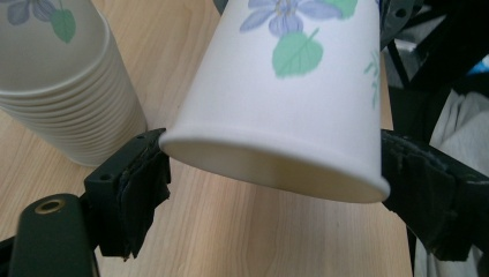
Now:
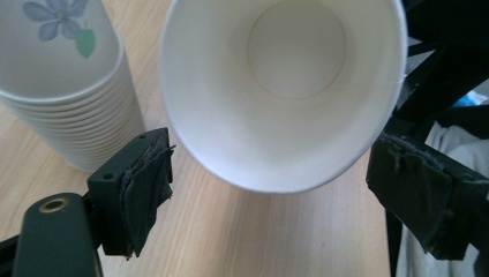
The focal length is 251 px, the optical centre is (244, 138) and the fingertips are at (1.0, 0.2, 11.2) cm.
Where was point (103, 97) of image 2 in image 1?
[92, 86]
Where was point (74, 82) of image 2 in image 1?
[58, 71]
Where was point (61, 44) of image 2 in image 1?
[36, 27]
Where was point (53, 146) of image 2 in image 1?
[50, 142]
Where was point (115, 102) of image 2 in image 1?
[108, 91]
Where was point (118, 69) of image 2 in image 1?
[105, 54]
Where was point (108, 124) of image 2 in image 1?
[104, 115]
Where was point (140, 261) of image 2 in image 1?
[150, 252]
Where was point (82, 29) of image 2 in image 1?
[57, 9]
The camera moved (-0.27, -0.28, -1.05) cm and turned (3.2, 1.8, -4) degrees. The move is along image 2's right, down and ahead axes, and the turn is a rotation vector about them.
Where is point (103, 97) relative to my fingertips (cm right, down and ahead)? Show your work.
Match in image 1: (92, 86)
Lens distortion: small
With the camera's turn undone = (92, 86) rotated by (-3.2, -1.8, 4) degrees = (86, 89)
Shift in x = 86 − 103 = -17 px
Pixels from centre = 86 − 244 = -158 px
Depth = (focal length × move right − pixels from centre × move ahead) ÷ shift = (251 × (-0.27) − (-158) × (-1.05)) ÷ (-17) = (-67.77 − 165.9) ÷ (-17) = -233.67 ÷ (-17) = 13.7 cm
Right of the camera = (x − centre x) × depth ÷ focal length = (103 − 244) × 13.7 ÷ 251 = -7.7 cm
Down from the camera = (y − centre y) × depth ÷ focal length = (97 − 138) × 13.7 ÷ 251 = -2.2 cm
Offset = (right, down, depth) − fingertips = (-7.7, -2.2, 13.7) − (1.0, 0.2, 11.2) = (-8.7, -2.4, 2.5) cm
Between the fingers? no
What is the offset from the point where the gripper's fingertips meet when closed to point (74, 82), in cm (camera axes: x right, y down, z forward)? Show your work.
Match in image 1: (58, 71)
Lens distortion: small
With the camera's turn undone = (58, 71) rotated by (-3.2, -1.8, 4) degrees = (53, 71)
Shift in x = 53 − 74 = -21 px
Pixels from centre = 53 − 244 = -191 px
Depth = (focal length × move right − pixels from centre × move ahead) ÷ shift = (251 × (-0.27) − (-191) × (-1.05)) ÷ (-21) = (-67.77 − 200.55) ÷ (-21) = -268.32 ÷ (-21) = 12.8 cm
Right of the camera = (x − centre x) × depth ÷ focal length = (74 − 244) × 12.8 ÷ 251 = -8.7 cm
Down from the camera = (y − centre y) × depth ÷ focal length = (82 − 138) × 12.8 ÷ 251 = -2.9 cm
Offset = (right, down, depth) − fingertips = (-8.7, -2.9, 12.8) − (1.0, 0.2, 11.2) = (-9.7, -3.1, 1.6) cm
Between the fingers? no
